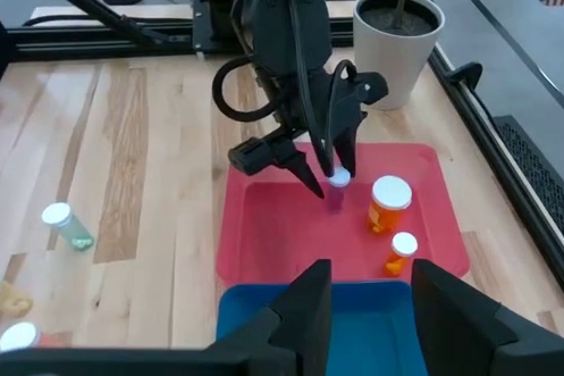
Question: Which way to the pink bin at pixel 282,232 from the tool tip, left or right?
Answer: left

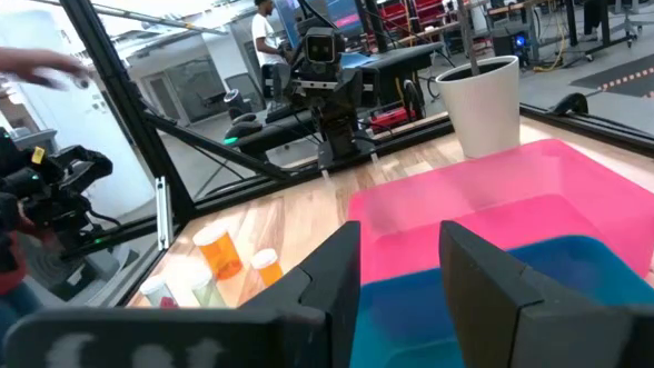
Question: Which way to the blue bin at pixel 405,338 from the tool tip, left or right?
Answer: right

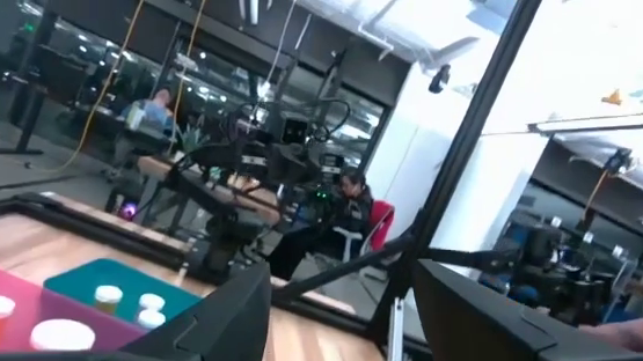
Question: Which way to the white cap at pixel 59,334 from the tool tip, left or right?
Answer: left

